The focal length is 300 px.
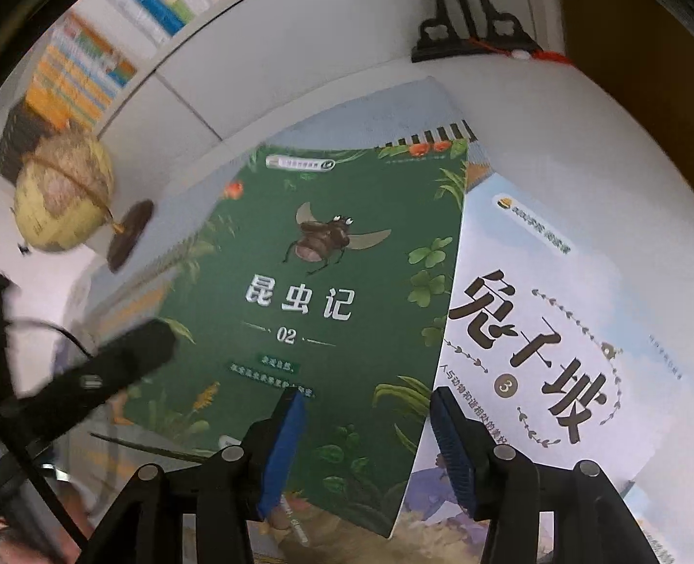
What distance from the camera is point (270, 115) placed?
0.361 meters

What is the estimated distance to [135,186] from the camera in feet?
1.453

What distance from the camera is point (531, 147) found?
16.0 cm

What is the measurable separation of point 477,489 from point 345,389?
82 millimetres

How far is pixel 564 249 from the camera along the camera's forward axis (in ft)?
0.404

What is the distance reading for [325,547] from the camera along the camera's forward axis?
0.338 ft

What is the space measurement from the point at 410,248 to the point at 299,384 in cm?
8.9

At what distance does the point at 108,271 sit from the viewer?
1.402ft

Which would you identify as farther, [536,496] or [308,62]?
[308,62]

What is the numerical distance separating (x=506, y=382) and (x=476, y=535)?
6.9cm

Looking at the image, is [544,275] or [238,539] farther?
[544,275]

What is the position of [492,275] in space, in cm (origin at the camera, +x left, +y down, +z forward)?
(-7.0, -0.5, 13.2)

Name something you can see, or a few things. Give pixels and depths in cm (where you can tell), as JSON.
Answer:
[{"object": "white-and-blue book", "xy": [569, 344], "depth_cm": 10.2}, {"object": "globe", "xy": [63, 198]}, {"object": "white table", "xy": [578, 135], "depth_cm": 14.8}, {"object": "black ornamental stand", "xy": [471, 27]}, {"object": "green book", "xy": [321, 285], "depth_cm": 16.3}]

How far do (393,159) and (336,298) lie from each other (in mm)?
108

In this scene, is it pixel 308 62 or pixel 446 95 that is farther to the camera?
pixel 308 62

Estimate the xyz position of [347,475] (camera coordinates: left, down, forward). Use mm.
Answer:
(1, 85, 113)

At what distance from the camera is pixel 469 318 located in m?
0.128

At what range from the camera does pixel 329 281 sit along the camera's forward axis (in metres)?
0.162
